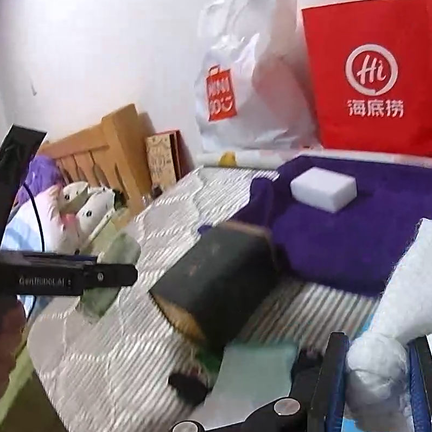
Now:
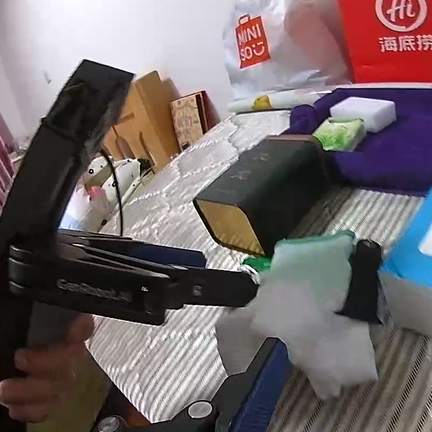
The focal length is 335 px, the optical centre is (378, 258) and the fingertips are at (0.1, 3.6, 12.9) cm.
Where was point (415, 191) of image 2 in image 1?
[365, 290]
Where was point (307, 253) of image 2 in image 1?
[252, 361]
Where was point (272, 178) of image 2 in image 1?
[220, 275]
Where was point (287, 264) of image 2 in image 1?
[233, 370]
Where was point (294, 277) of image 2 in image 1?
[240, 385]
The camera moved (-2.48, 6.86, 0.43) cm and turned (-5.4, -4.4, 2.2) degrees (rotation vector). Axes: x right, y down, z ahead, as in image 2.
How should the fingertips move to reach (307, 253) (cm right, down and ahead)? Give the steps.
In image 1: (252, 361)
Lens distortion: too large to triangulate
Depth ≈ 26.2 cm
Right of the camera = (x - centre x) × depth / focal length = (307 - 378) × 26.2 / 335 = -5.6 cm
Down from the camera = (y - centre y) × depth / focal length = (253 - 258) × 26.2 / 335 = -0.4 cm
Offset = (right, down, depth) - fingertips = (-5.6, -0.4, 26.2) - (0.1, 3.6, 12.9) = (-5.7, -4.0, 13.3) cm
Between the fingers? no
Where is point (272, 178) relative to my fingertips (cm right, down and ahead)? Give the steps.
In image 1: (220, 275)
Lens distortion: too large to triangulate
Depth ≈ 28.0 cm
Right of the camera ≈ -9.4 cm
Down from the camera ≈ -7.1 cm
Offset = (right, down, depth) - fingertips = (-9.4, -7.1, 28.0) - (0.1, 3.6, 12.9) = (-9.5, -10.7, 15.1) cm
Between the fingers? no
